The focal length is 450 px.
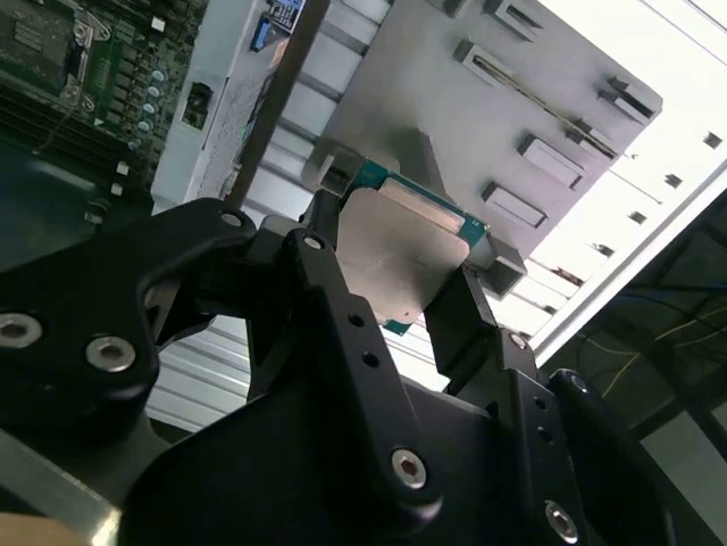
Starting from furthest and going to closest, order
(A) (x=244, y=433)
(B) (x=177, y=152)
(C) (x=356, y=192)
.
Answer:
(B) (x=177, y=152), (C) (x=356, y=192), (A) (x=244, y=433)

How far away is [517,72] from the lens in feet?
1.101

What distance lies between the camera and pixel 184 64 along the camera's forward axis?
32.7cm

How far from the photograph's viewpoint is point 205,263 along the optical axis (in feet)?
0.309

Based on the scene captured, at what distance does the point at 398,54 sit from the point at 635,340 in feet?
4.985

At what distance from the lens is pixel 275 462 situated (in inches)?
2.49

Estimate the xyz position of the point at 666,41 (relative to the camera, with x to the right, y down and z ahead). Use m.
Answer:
(0.224, -0.169, 0.328)

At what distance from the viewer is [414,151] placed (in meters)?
0.344

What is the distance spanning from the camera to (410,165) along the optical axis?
326mm

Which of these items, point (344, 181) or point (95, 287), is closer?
point (95, 287)

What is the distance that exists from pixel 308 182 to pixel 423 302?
0.860 ft

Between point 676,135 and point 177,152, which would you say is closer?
point 177,152

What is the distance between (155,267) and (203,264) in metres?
0.016

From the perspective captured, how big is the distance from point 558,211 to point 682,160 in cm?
10.7

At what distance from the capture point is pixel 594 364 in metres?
1.594

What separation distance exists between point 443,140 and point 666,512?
0.321 m

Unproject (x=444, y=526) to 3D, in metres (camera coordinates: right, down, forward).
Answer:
(0.012, 0.036, 0.063)

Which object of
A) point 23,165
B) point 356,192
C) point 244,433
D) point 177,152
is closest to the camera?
point 244,433

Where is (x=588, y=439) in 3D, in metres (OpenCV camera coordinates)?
(0.051, 0.038, 0.099)

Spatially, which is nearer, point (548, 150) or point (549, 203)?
point (548, 150)

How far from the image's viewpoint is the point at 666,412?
1692 millimetres

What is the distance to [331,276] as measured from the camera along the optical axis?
0.317 ft

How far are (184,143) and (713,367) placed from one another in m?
1.943
